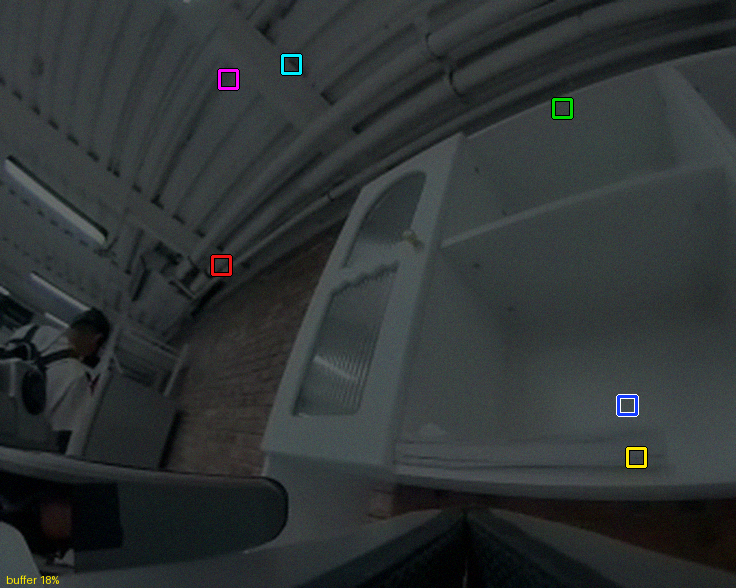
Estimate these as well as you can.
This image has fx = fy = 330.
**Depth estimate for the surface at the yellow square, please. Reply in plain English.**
It's 0.156 m away.

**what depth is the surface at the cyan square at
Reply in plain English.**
Somewhere near 1.632 m.

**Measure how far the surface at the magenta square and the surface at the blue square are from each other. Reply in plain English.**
Somewhere around 2.262 m.

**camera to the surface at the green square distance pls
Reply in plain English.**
Depth: 0.513 m.

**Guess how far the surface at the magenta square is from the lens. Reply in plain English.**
The surface at the magenta square sits about 1.750 m away.

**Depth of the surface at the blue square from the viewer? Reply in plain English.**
I'd estimate 0.354 m.

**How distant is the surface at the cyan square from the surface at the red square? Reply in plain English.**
Looks like 1.495 m.

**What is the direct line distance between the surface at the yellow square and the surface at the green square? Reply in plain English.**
It's about 0.612 m.

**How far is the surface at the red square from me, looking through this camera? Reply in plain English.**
I'd say 2.575 m.

